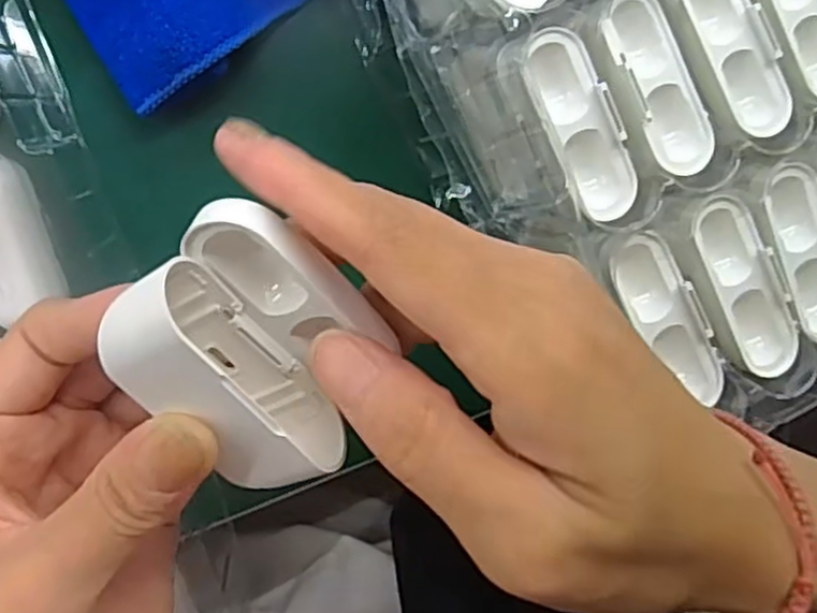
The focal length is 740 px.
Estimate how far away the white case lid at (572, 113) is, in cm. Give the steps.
Edges: (541, 31), (620, 219)
Actual size ≈ 6.8 cm
Size in pixels = √((620 - 541)² + (219 - 31)²) = 204 px
Distance = focal length · actual size / size in pixels = 740 · 6.8 / 204 = 24.7 cm
